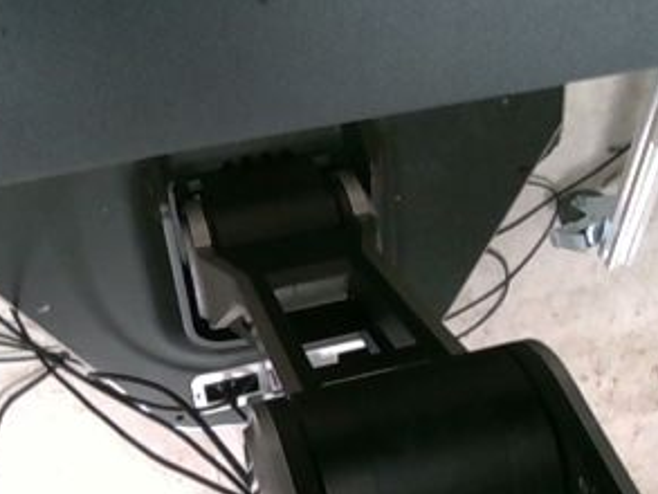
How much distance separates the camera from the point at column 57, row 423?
1.32 meters
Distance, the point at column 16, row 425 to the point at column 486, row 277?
0.77 meters
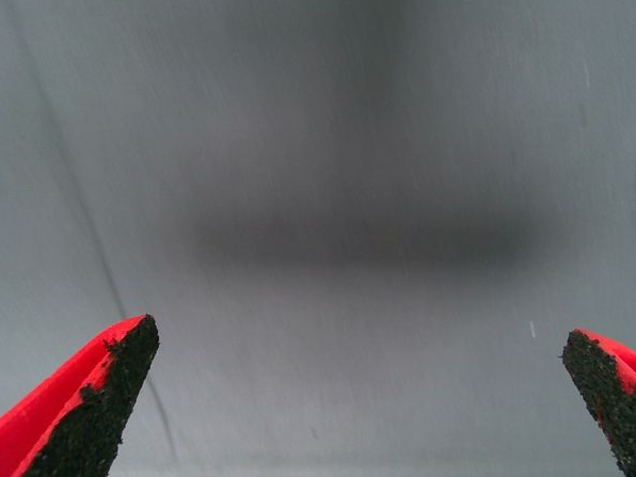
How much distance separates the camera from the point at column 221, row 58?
0.10 meters
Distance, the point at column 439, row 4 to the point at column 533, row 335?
0.13 meters
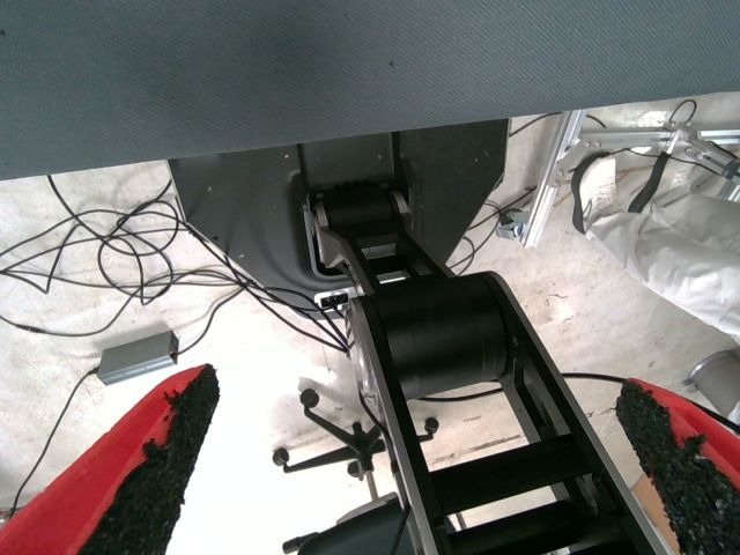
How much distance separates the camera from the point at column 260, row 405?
1.63 meters
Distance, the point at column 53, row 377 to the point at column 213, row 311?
0.52 meters
